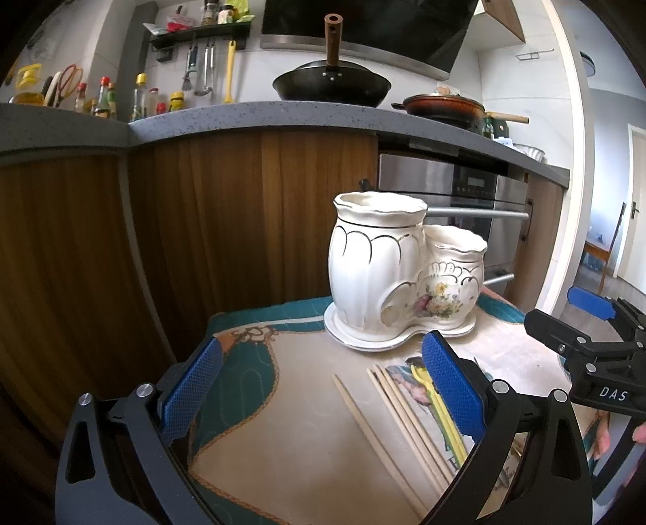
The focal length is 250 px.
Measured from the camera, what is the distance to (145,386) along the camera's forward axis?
62 millimetres

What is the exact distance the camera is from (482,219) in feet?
1.895

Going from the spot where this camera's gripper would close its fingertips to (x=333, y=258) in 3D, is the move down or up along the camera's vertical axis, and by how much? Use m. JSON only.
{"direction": "up", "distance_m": 0.042}

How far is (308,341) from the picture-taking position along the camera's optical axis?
0.264 meters

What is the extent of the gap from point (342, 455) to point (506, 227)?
0.782 m

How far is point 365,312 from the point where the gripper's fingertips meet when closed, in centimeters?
9.7

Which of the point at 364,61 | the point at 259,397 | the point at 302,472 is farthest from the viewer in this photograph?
the point at 364,61

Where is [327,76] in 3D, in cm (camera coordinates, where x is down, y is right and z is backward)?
(-47.6, 1.1, -49.0)

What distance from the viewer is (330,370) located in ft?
0.746

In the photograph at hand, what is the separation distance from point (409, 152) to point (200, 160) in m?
0.465

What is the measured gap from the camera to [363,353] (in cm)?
24.9

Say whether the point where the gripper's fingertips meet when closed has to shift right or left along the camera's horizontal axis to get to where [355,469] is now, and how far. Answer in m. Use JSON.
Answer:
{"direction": "right", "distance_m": 0.024}

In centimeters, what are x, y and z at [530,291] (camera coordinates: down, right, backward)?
(11.8, 97.1, -85.8)

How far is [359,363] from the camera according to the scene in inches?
9.29

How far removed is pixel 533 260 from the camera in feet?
2.507

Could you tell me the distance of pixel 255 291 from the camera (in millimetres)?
476

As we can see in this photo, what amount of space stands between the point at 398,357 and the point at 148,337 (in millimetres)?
443

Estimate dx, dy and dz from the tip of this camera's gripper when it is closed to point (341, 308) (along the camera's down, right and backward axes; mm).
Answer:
(6, 18, -108)

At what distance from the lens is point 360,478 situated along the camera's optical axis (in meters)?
0.125

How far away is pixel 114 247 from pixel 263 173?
285 mm

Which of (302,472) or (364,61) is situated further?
(364,61)

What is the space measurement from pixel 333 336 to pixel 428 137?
0.422 metres

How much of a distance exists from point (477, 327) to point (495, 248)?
0.510m

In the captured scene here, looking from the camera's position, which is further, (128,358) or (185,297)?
(185,297)

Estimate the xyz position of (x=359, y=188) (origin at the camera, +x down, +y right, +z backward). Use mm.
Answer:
(-148, 69, -453)

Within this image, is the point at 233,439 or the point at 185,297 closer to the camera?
the point at 233,439

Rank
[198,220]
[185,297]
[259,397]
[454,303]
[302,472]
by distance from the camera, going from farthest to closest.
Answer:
[185,297] > [198,220] > [454,303] > [259,397] > [302,472]
